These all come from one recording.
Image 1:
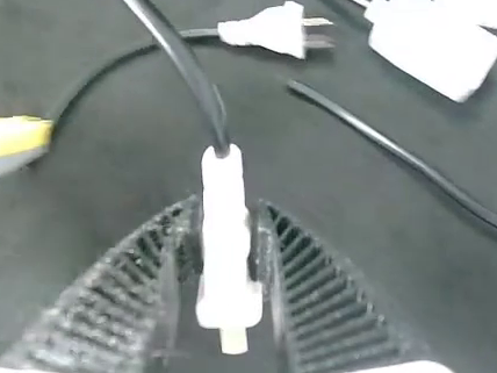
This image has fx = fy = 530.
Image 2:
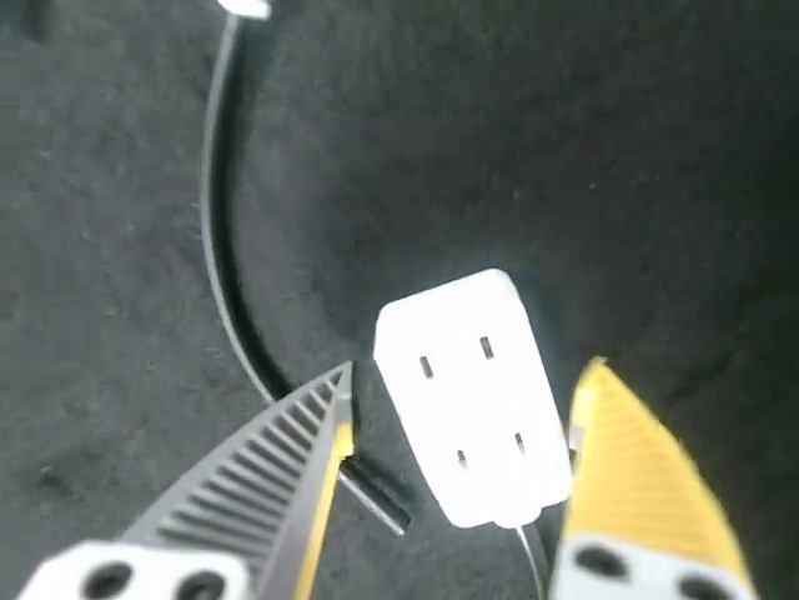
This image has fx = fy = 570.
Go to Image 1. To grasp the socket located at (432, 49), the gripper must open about 3.4 centimetres.
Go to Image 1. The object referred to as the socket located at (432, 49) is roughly 6.5 centimetres long.
